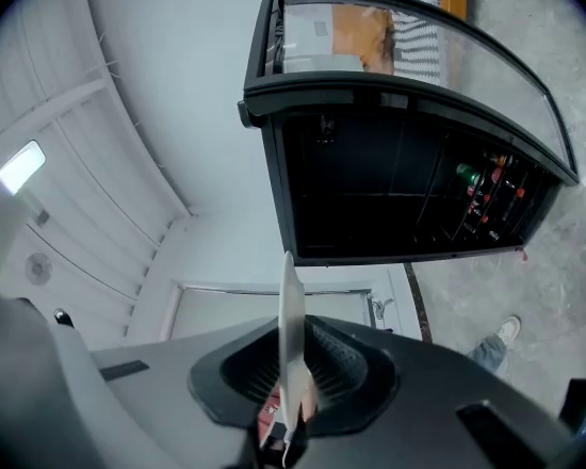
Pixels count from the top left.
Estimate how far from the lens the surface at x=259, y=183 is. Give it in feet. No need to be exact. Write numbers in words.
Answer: Six feet.
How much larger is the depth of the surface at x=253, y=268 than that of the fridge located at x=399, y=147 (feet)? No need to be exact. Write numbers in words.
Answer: Three feet.
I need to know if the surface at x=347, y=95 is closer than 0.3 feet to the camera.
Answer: No.
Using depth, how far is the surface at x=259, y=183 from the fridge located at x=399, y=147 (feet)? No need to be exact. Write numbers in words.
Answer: Five feet.
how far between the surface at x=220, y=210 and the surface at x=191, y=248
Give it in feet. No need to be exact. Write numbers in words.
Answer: Two feet.
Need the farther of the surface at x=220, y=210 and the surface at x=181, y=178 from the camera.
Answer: The surface at x=220, y=210.
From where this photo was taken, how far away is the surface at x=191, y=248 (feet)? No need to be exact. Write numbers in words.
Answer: Six feet.
